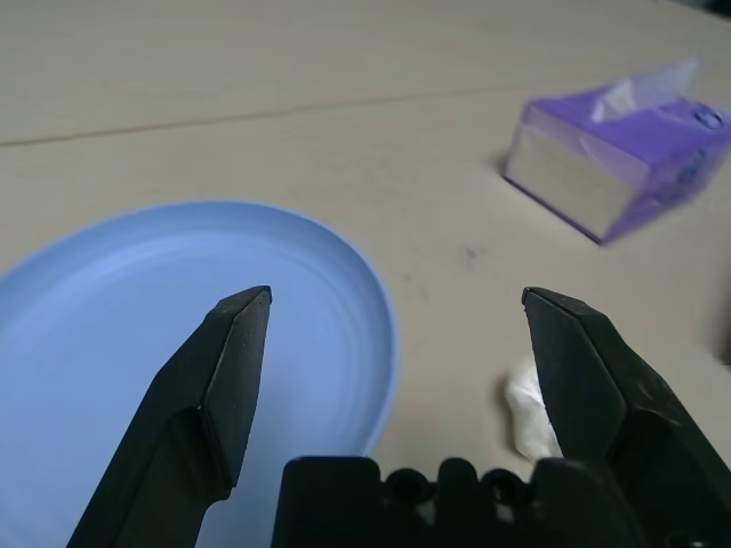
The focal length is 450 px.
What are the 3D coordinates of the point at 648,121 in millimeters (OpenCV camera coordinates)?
(185, -99, 292)

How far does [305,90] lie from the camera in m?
0.45

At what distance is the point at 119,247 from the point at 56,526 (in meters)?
0.14

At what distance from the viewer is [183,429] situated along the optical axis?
7.5 centimetres

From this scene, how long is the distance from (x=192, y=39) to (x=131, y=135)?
0.24 m

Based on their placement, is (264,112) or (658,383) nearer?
(658,383)

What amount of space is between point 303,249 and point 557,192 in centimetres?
19.0

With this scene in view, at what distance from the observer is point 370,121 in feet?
1.35

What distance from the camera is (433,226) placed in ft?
1.01

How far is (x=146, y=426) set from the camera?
0.234 feet

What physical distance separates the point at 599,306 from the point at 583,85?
1.144 feet

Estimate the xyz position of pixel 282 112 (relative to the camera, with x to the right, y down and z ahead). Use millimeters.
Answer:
(-78, -149, 418)

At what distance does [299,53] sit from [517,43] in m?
0.29

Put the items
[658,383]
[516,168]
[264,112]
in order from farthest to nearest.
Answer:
1. [264,112]
2. [516,168]
3. [658,383]

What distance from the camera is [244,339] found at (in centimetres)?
10.0

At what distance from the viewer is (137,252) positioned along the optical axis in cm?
25.0

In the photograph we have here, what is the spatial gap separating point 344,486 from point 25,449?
0.18 metres

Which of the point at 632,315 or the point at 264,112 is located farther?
the point at 264,112

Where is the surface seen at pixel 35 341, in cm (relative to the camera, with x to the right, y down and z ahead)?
(-15.5, 3.3, 20.8)

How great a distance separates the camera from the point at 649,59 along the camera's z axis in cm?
57.1

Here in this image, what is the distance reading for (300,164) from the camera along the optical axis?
355 mm

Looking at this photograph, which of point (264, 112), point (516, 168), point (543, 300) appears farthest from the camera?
point (264, 112)

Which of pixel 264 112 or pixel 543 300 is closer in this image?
pixel 543 300
